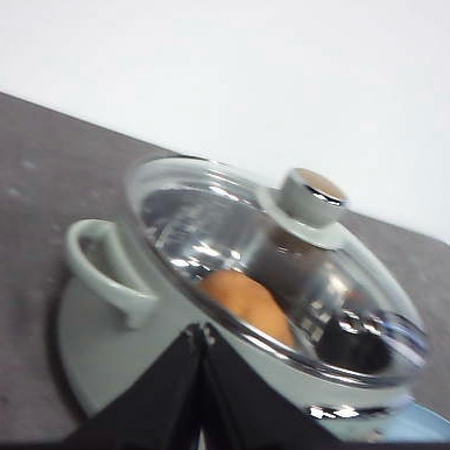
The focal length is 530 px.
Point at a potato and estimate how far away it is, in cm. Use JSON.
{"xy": [247, 303], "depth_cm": 36.3}
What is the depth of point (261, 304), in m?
0.368
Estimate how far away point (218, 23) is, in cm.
79.0
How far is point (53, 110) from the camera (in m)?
0.797
